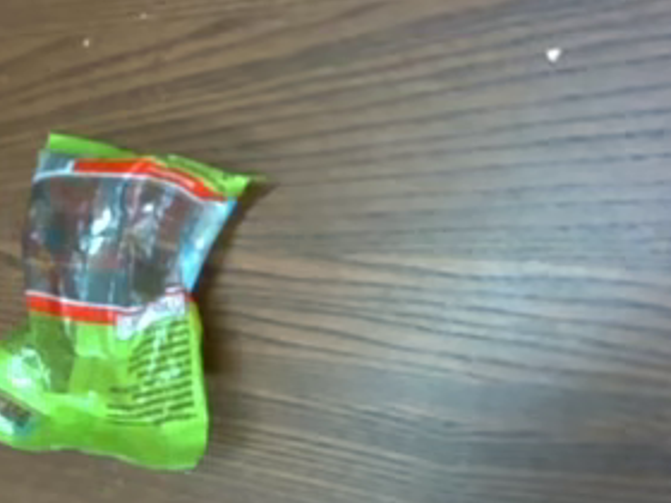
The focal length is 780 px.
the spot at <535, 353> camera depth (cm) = 35.7
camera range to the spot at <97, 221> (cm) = 37.8
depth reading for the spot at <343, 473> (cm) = 37.4
